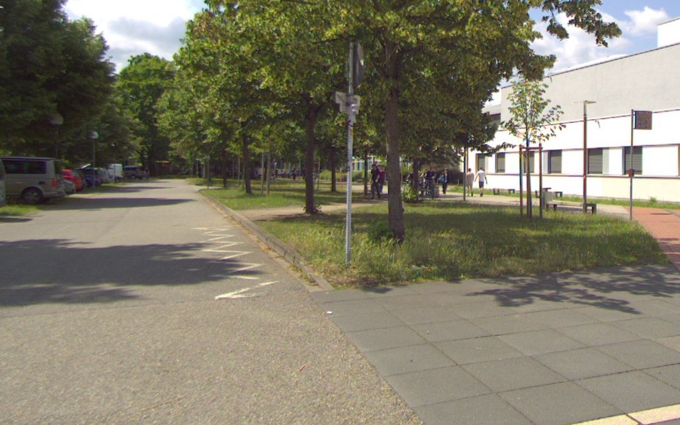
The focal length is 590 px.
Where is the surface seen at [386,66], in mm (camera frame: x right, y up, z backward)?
(776, 2300, -9577)

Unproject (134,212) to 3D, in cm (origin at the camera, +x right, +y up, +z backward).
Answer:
(-604, 7, -1911)

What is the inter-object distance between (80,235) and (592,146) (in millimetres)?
28607

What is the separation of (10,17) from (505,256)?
27081 millimetres

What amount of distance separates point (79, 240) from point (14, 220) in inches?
240

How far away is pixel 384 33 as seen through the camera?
7.96 meters

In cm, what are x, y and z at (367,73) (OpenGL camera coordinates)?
(50, 236, -1046)

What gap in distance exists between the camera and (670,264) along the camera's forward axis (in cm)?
769

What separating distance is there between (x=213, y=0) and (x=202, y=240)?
4.26 meters

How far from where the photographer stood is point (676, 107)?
1041 inches

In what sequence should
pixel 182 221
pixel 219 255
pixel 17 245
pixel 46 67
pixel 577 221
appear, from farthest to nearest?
1. pixel 46 67
2. pixel 182 221
3. pixel 577 221
4. pixel 17 245
5. pixel 219 255

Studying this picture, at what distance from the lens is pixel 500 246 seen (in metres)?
9.73

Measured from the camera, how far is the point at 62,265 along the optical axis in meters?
9.05

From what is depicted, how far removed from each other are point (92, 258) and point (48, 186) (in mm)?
20004

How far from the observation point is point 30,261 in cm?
941

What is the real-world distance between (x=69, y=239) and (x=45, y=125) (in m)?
24.2

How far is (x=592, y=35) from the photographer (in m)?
8.95

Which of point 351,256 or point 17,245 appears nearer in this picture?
point 351,256

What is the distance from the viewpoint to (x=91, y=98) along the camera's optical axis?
30.8 m

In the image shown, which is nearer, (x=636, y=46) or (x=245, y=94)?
(x=245, y=94)

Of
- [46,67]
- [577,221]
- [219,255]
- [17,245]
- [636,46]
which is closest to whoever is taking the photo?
[219,255]

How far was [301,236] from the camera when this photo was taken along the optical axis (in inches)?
406

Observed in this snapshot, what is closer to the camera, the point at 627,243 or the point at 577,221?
the point at 627,243
